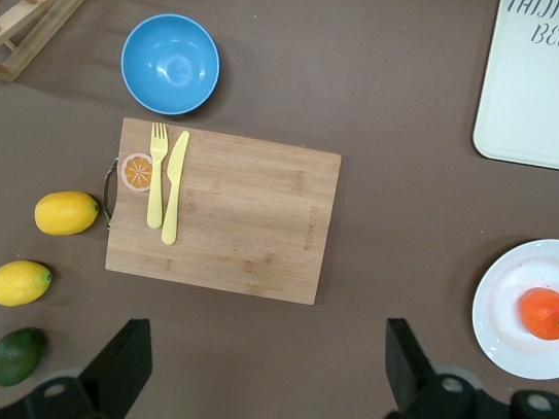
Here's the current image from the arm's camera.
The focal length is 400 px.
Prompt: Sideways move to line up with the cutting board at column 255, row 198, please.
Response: left 4.9 cm

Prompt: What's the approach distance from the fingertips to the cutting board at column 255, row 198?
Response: ~44.0 cm

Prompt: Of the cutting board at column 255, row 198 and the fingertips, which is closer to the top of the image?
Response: the cutting board at column 255, row 198

